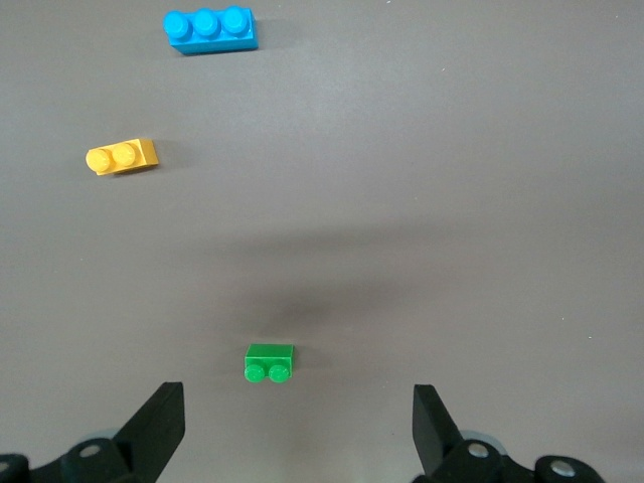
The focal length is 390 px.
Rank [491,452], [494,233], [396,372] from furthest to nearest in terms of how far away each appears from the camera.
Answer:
[396,372], [494,233], [491,452]

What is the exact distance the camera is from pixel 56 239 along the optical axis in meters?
0.529

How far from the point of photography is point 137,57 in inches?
18.52

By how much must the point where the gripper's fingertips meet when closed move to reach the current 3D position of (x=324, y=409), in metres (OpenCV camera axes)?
(0.009, 0.192, 0.440)

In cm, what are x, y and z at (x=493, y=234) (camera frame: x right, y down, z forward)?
(23.1, -1.5, 53.3)

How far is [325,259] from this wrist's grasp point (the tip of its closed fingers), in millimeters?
379

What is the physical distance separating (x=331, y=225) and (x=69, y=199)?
350mm

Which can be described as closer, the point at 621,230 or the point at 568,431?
the point at 621,230

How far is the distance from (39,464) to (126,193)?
0.479 meters

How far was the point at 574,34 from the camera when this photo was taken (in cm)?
46.9

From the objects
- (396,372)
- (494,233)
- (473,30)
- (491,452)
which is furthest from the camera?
(396,372)

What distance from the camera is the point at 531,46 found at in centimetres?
47.2

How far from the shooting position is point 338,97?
0.486 m

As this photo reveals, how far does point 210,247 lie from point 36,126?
263 mm

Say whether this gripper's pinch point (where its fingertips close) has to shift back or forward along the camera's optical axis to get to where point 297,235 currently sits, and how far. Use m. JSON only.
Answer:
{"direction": "forward", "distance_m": 0.367}

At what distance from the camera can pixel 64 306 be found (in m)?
0.555

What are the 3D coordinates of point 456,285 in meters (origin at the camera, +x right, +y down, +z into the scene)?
(0.186, 0.056, 0.552)

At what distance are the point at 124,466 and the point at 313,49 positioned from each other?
47.5cm

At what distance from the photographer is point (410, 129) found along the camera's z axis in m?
0.497

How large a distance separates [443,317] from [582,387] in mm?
257

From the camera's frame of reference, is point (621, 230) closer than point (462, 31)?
No

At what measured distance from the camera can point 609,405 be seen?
1.994 ft

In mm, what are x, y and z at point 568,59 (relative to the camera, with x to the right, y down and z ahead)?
(299, -229, 476)

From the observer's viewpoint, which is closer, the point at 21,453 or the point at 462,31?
the point at 462,31

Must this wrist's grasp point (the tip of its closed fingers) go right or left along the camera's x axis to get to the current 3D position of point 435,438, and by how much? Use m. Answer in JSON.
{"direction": "right", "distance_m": 0.044}

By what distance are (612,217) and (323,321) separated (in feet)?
1.388

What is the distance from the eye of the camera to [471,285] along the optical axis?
552 mm
